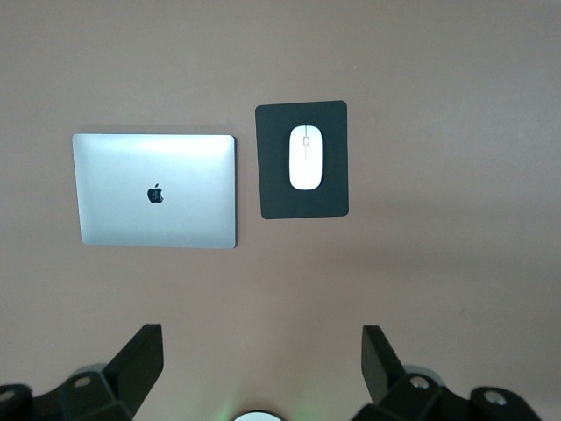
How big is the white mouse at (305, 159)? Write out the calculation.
True span ≈ 11.5 cm
Endpoints: (305, 125), (305, 189)
Apparent span = 189 − 125 = 64 px
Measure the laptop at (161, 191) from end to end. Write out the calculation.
True span ≈ 30.4 cm
Endpoints: (77, 190), (234, 192)
Apparent span = √((234 − 77)² + (192 − 190)²) = 157 px
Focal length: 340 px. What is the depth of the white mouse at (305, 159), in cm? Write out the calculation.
Depth = focal length × true span / apparent span = 340 × 11.5 / 64 = 61.1 cm
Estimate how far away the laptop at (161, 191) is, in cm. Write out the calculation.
Depth = focal length × true span / apparent span = 340 × 30.4 / 157 = 65.8 cm
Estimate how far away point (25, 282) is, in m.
0.691
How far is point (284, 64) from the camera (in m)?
0.596
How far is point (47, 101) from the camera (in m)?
0.624
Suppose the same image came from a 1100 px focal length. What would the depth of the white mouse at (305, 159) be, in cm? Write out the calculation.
Depth = focal length × true span / apparent span = 1100 × 11.5 / 64 = 197.7 cm
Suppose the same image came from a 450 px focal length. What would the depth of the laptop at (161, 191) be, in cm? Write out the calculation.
Depth = focal length × true span / apparent span = 450 × 30.4 / 157 = 87.1 cm
